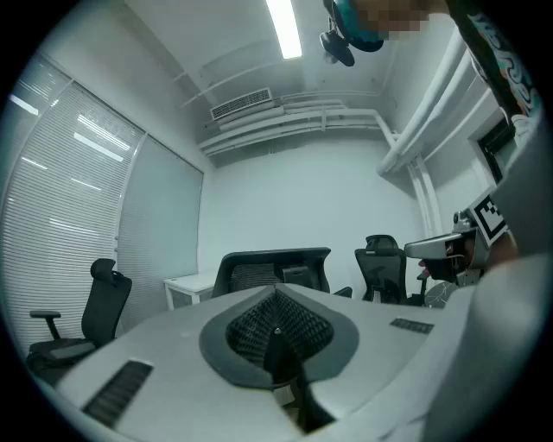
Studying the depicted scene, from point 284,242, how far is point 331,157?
1462 millimetres

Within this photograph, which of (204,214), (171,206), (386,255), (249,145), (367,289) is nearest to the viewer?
(386,255)

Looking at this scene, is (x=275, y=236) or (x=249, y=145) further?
(x=249, y=145)

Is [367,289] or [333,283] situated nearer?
[367,289]

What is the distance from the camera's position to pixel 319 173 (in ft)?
5.896

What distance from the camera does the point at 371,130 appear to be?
5.638ft

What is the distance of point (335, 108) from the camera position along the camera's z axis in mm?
1363

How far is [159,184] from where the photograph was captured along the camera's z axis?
3.976ft

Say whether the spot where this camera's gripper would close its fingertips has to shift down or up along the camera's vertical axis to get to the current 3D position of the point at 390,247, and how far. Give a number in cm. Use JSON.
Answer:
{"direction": "down", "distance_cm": 15.8}

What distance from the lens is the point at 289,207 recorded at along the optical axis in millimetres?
1803

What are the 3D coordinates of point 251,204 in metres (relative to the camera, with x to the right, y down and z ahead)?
(-0.379, -0.256, 1.960)

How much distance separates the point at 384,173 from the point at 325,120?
3.843 ft

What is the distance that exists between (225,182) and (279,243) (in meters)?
1.441

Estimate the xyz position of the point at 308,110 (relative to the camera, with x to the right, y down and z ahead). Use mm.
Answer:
(454, -1525, 1443)

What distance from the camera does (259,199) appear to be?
1939 mm

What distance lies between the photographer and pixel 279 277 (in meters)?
0.251

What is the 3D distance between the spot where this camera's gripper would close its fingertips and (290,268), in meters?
0.143

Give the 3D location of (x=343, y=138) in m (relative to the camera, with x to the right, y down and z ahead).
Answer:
(1.123, -1.372, 1.814)

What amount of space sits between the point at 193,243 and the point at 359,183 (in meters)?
2.519

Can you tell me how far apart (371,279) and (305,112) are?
2089 millimetres

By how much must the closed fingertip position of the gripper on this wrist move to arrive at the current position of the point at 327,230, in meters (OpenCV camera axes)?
(0.668, 0.077, 1.512)

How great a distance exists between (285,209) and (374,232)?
4.083 feet

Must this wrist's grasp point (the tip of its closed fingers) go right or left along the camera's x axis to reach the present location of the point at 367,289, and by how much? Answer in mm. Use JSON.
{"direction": "right", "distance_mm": 923}

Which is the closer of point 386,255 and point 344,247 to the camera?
point 386,255

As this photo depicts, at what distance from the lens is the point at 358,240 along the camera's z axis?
1503 millimetres

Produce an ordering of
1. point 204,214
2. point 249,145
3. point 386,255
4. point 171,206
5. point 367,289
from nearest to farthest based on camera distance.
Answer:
point 386,255, point 367,289, point 171,206, point 204,214, point 249,145

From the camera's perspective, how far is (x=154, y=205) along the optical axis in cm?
114.7
